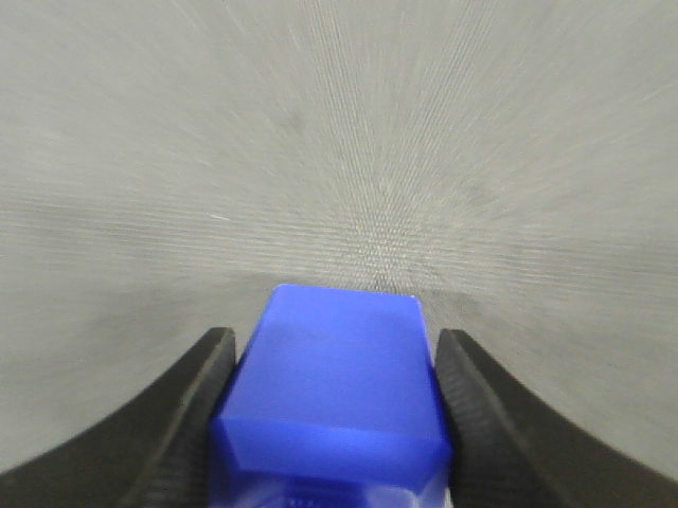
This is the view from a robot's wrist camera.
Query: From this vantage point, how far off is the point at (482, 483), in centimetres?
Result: About 8.1 cm
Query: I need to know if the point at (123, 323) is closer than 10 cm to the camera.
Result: No
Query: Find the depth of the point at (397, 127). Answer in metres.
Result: About 0.219 m
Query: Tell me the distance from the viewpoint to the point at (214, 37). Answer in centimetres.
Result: About 22.1 cm
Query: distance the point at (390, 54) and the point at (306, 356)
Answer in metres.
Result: About 0.145 m
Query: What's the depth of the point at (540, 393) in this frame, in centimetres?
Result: About 22.7 cm
